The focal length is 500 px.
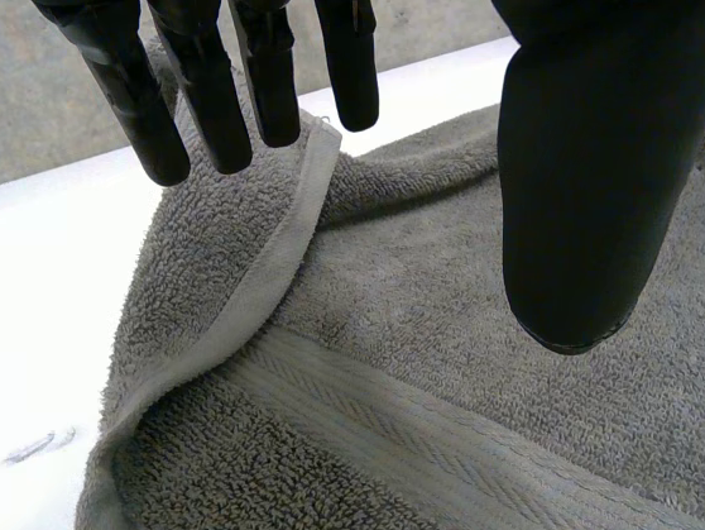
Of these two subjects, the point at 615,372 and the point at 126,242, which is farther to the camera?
the point at 126,242

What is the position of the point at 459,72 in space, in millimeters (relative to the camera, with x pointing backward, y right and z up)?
(-673, 147, 264)

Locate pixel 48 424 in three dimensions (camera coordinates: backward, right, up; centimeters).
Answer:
(-20.6, -12.7, -6.6)

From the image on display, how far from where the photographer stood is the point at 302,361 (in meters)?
0.191

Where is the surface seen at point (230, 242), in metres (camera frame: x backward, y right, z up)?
(-0.218, -0.053, 0.010)

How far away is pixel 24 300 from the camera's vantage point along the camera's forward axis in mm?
319

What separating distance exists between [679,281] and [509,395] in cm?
8.6

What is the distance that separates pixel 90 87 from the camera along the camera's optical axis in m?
0.636

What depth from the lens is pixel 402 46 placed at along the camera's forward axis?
793 millimetres

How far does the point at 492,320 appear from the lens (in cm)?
18.9

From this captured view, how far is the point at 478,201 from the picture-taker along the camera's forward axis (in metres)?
0.269

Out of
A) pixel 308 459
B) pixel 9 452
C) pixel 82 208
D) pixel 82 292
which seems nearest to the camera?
pixel 308 459

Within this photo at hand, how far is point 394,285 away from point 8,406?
0.600 ft

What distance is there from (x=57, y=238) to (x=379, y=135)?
299mm

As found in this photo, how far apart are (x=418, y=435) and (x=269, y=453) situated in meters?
0.046

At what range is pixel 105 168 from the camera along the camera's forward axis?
0.594 metres

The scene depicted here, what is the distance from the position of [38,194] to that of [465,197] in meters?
0.500

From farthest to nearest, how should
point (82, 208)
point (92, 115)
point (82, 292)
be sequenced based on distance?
point (92, 115) > point (82, 208) > point (82, 292)

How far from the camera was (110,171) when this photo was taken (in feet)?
1.887

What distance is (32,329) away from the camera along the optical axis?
0.283 metres

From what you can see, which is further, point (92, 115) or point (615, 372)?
point (92, 115)

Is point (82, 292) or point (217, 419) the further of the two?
point (82, 292)

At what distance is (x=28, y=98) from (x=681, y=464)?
0.739 metres
